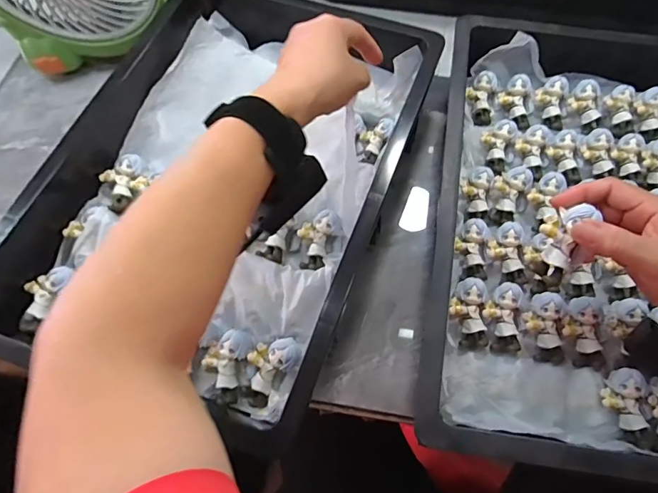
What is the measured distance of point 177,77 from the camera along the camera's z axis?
1.678 ft

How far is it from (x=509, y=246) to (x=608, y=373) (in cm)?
14.6

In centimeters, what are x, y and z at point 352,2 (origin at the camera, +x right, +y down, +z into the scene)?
(3.8, -35.6, 62.8)

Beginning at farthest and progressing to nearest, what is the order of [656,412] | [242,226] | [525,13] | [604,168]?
[525,13], [604,168], [656,412], [242,226]

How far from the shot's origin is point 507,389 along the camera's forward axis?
1.168ft

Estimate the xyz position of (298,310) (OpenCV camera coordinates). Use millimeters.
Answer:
(-26, 58, 390)

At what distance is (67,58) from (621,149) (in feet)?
2.16

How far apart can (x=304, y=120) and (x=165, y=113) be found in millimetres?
275

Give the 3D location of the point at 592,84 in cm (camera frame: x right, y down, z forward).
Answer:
(30.0, -18.5, 44.9)

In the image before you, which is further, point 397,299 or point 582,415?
point 397,299

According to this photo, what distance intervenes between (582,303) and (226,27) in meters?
0.52

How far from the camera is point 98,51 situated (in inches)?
22.45

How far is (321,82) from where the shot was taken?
292 mm

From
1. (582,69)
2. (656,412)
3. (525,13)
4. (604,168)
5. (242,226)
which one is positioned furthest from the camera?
(525,13)

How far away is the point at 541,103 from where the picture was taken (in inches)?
18.50

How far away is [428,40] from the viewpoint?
0.46m

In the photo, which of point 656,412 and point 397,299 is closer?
point 656,412

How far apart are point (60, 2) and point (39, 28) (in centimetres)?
3.9

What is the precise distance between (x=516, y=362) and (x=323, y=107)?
0.28m

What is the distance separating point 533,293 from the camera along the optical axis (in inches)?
15.22

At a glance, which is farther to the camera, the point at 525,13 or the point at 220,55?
the point at 525,13

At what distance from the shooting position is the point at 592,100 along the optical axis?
45.3cm

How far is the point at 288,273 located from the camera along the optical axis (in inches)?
15.82
